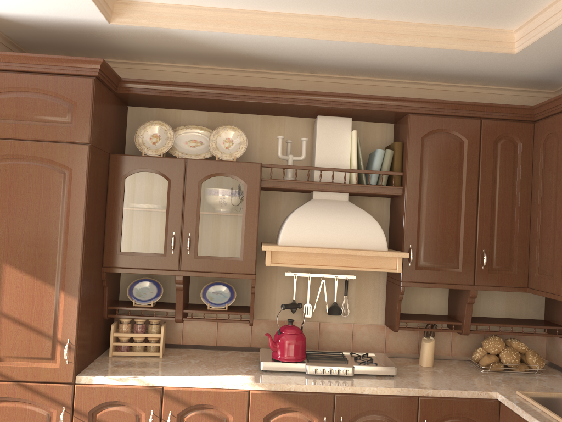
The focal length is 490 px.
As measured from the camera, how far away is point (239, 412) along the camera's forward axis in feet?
7.49

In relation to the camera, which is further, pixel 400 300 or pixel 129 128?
pixel 129 128

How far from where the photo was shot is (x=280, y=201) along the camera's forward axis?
2.92 metres

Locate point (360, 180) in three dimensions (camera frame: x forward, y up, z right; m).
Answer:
(2.80, 0.18, 0.46)

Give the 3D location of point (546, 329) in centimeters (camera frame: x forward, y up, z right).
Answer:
(295, -72, 161)

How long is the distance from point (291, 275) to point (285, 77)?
1177 millimetres

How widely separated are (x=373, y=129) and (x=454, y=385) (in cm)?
149

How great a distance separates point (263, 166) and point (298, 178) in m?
0.34

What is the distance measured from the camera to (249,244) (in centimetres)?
260

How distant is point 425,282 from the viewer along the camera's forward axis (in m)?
2.65

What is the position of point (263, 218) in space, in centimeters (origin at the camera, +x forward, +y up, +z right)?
(291, -5, -11)

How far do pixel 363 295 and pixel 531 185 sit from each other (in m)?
1.13

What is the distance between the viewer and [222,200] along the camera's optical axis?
2612mm

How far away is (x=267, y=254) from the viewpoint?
8.15 ft

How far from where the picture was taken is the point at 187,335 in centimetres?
286

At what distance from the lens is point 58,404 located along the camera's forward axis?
2.24m

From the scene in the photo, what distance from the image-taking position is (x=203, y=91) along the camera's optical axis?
2.59 meters

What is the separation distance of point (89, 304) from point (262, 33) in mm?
1570

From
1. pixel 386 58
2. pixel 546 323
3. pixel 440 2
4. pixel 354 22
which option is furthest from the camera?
pixel 546 323

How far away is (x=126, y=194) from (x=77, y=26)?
86 cm

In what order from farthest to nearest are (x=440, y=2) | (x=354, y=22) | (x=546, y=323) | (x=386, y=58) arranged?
(x=546, y=323), (x=386, y=58), (x=354, y=22), (x=440, y=2)

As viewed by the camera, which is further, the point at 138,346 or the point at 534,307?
the point at 534,307
